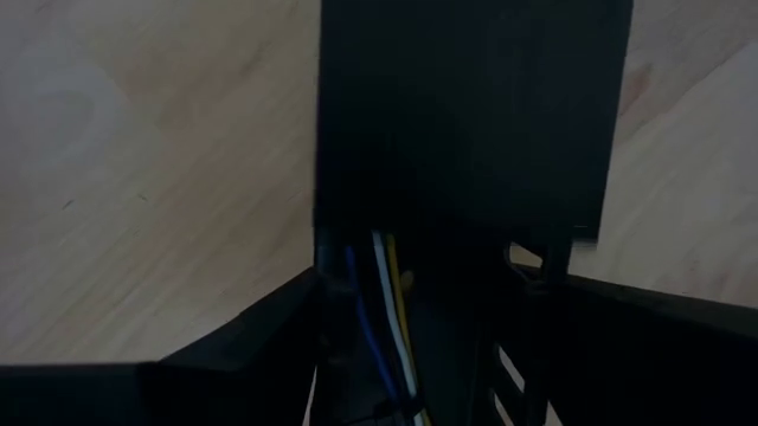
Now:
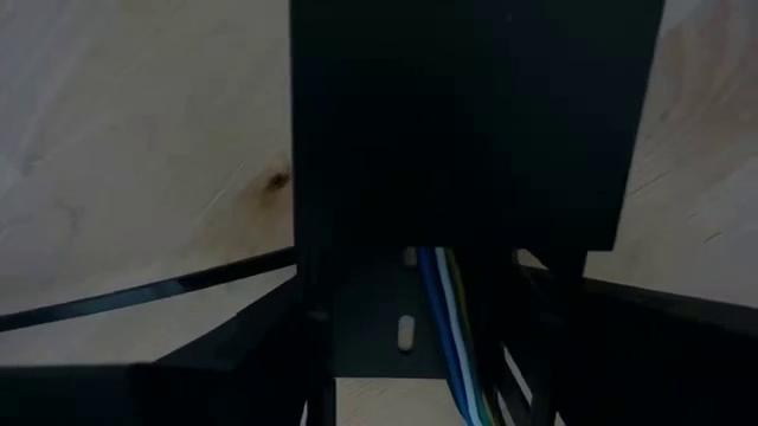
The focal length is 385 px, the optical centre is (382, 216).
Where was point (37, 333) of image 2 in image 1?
out of view
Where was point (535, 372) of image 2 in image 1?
on the gripper
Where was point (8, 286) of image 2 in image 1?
out of view
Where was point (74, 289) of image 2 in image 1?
out of view
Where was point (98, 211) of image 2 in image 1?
out of view
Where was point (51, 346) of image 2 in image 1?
out of view
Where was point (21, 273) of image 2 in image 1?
out of view
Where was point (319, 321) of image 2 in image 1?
on the gripper
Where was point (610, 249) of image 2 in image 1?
on the gripper
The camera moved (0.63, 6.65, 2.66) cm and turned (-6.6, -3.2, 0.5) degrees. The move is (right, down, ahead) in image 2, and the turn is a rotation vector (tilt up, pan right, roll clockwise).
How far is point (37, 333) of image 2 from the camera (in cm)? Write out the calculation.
In image 1: out of view, so can't triangulate
Depth ≈ 12.0 cm
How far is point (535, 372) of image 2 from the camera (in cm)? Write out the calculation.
In image 1: it moves with the camera, so can't triangulate
Depth ≈ 7.9 cm
